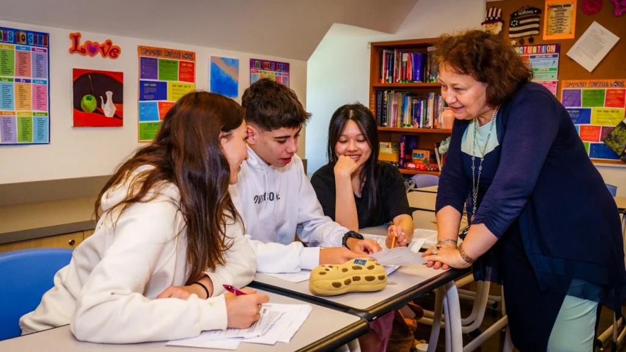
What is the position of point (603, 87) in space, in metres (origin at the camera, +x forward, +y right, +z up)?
(3.71, 2.10, 0.64)

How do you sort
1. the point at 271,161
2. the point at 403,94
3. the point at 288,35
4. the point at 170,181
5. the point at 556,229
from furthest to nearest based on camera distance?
1. the point at 403,94
2. the point at 288,35
3. the point at 271,161
4. the point at 556,229
5. the point at 170,181

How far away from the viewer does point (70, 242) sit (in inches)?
85.4

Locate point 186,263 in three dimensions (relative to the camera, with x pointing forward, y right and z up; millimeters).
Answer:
(1276, -314, -217)

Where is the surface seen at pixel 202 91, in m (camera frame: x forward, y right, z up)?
(1.32, -0.29, 0.22)

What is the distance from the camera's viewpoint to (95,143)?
8.55ft

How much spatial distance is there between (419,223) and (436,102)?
217 centimetres

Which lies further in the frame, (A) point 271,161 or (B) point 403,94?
(B) point 403,94

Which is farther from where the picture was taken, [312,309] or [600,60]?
[600,60]

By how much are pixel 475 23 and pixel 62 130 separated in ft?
10.6

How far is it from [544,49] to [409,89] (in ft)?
3.81

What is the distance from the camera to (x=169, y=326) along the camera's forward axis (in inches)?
39.5

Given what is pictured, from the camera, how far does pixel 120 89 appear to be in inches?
105

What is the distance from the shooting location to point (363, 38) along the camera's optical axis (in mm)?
4672

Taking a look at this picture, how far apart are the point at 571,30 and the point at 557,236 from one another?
2.89m

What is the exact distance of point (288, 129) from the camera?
1858 millimetres

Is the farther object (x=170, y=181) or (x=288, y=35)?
(x=288, y=35)

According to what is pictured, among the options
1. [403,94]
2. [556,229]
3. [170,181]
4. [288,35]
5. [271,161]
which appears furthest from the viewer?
[403,94]

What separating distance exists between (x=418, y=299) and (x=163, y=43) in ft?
7.27

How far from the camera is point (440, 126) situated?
433 cm

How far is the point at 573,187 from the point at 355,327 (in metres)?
0.83

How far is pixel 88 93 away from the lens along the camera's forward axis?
8.30 ft

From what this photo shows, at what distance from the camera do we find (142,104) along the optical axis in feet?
9.13
